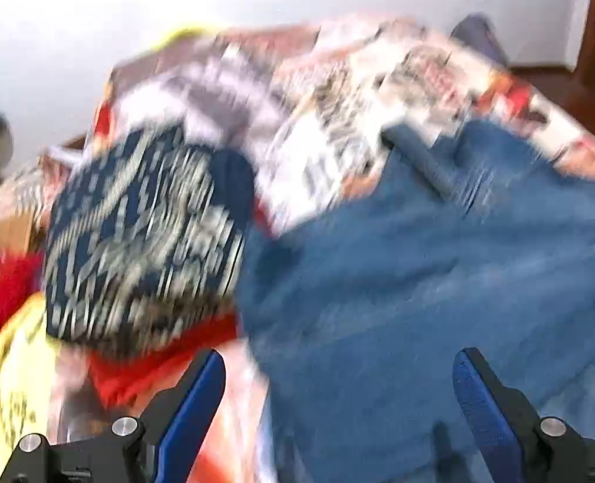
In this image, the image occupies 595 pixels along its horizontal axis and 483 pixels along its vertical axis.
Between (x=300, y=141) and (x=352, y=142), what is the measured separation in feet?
0.22

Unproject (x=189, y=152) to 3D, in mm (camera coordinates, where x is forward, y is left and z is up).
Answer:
(311, 98, 80)

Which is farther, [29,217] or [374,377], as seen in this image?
[29,217]

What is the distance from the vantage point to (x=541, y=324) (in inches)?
7.70

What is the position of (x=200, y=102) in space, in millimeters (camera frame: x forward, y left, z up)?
(488, 144, 202)

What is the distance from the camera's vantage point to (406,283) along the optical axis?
240 mm

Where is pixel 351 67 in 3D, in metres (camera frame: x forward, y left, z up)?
(0.530, -0.080, 0.280)

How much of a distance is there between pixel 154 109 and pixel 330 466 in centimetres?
48.6

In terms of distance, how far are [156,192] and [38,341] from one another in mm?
213

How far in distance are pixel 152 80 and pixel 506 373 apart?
57.4cm

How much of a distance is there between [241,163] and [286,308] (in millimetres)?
136

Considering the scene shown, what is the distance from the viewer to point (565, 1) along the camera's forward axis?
1.23m

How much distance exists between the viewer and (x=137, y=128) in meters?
0.34

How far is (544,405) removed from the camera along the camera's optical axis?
0.15 m

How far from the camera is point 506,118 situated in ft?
1.58

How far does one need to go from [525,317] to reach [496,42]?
1526 millimetres

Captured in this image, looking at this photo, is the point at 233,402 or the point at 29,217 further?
the point at 29,217

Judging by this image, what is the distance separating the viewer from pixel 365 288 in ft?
0.78

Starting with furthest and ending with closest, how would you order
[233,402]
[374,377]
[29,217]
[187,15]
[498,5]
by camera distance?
[498,5] → [187,15] → [29,217] → [233,402] → [374,377]

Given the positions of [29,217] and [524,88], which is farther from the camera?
[29,217]

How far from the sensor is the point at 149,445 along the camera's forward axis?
0.07 metres

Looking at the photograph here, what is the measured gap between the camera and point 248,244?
24.2 centimetres

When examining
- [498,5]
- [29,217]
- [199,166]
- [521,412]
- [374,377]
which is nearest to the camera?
[521,412]
